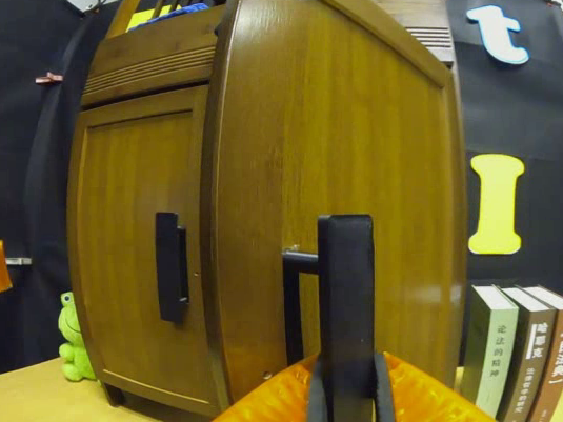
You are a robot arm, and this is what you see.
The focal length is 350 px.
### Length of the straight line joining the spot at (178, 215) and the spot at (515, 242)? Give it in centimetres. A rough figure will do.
Somewhere around 92 centimetres.

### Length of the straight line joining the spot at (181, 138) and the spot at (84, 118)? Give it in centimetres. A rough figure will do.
Somewhere around 22 centimetres.

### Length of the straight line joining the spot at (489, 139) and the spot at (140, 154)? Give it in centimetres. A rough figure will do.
Somewhere around 92 centimetres.

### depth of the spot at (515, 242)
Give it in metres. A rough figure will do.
The spot at (515, 242) sits about 0.83 metres away.

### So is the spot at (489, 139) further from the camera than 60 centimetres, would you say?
yes

